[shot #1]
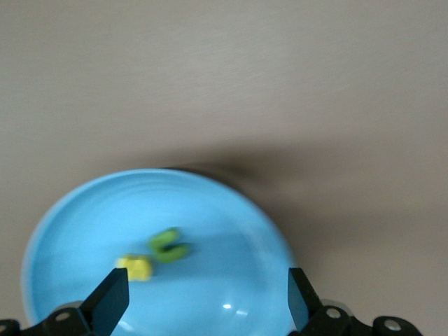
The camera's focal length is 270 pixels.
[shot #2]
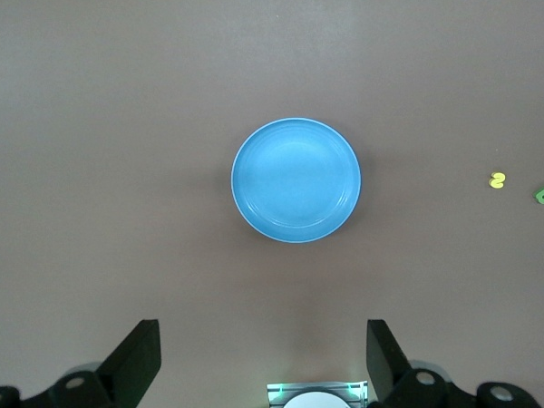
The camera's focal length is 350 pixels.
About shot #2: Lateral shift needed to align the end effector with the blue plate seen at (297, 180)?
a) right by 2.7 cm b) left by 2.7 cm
a
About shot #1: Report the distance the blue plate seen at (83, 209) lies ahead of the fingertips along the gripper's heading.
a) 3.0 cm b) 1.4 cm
a
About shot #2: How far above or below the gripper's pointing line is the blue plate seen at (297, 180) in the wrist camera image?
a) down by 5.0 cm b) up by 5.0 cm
b
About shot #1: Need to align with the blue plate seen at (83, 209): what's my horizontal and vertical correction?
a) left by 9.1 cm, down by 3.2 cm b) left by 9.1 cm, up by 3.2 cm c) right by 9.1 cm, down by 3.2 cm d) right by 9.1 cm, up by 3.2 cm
b
